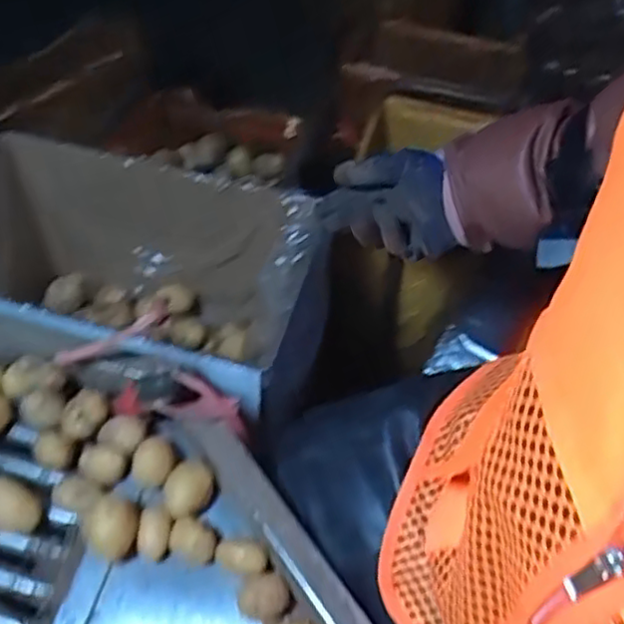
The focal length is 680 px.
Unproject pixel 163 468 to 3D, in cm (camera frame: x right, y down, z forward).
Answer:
(-12.3, 13.0, 55.3)

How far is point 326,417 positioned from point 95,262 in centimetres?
51.1

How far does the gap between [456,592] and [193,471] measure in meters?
0.257

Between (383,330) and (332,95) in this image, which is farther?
(332,95)

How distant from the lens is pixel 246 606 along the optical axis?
0.496 m

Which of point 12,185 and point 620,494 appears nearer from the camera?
point 620,494

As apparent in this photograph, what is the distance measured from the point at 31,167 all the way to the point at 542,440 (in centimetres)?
66.4

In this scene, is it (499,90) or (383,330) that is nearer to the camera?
(383,330)

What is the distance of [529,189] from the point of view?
0.533 m

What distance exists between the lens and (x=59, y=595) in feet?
1.660

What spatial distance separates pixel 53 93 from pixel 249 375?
0.683 meters

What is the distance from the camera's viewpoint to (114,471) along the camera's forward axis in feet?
1.826

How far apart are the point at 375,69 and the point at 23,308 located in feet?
2.653

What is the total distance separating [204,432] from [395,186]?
273mm

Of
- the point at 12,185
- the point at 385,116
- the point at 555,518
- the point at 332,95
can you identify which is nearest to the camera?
the point at 555,518

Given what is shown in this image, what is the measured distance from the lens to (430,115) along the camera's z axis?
1.058 m

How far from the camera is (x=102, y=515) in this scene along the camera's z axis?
517 millimetres

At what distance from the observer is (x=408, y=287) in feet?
3.145

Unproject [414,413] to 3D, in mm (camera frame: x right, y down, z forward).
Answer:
(74, 74, 499)

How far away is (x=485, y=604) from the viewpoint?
0.331m

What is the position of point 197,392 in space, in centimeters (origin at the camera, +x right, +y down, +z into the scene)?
(-9.3, 6.5, 54.8)

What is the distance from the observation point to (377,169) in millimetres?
620

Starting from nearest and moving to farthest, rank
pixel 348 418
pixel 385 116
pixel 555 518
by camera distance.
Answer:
pixel 555 518 < pixel 348 418 < pixel 385 116
